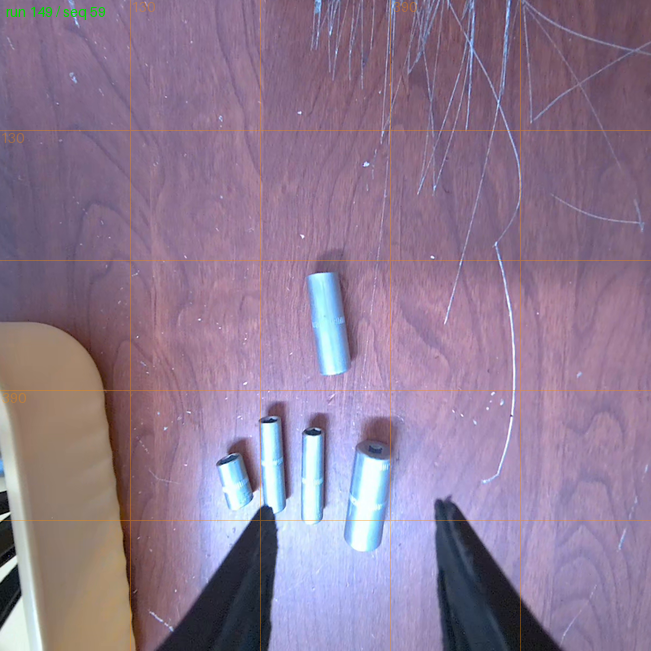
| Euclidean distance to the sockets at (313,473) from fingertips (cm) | 10.2 |
